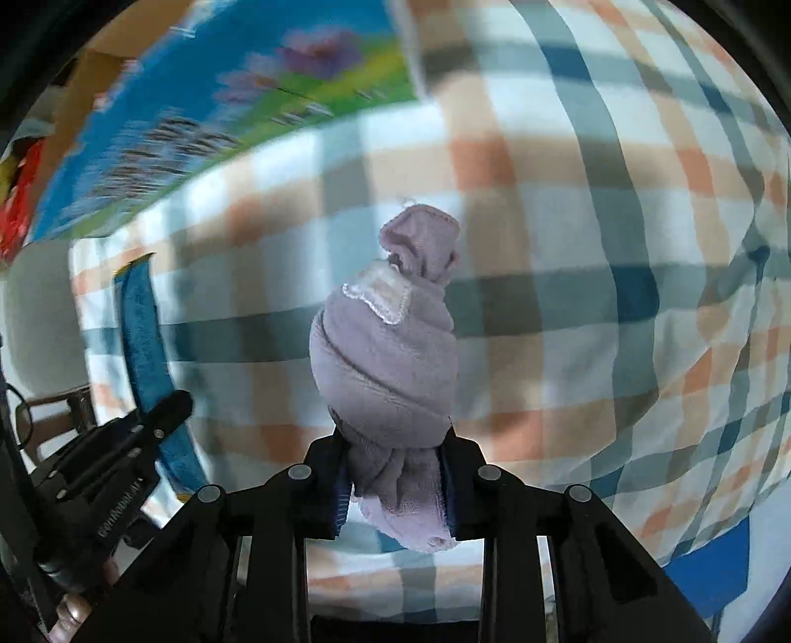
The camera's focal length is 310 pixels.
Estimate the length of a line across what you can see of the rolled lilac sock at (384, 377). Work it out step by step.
True size ≈ 4.7 cm
Edge pixels: (313, 377), (456, 378)
Apparent size = √((456 − 313)² + (378 − 377)²) = 143 px
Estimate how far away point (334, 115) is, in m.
0.132
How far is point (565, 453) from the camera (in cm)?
13.9
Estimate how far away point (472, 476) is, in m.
0.079
